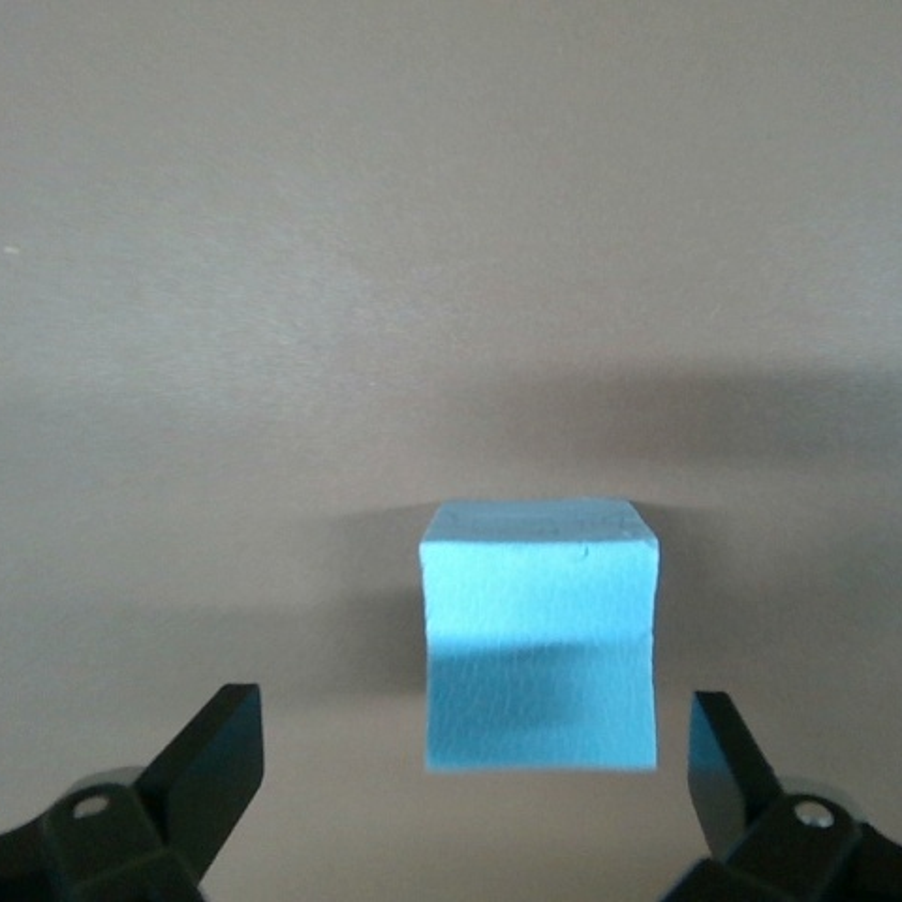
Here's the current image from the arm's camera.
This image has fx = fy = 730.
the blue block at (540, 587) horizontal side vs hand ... right
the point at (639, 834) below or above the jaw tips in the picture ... below
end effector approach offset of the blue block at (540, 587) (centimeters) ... 0.5
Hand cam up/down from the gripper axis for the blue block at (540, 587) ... up
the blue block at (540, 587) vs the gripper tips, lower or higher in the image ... higher
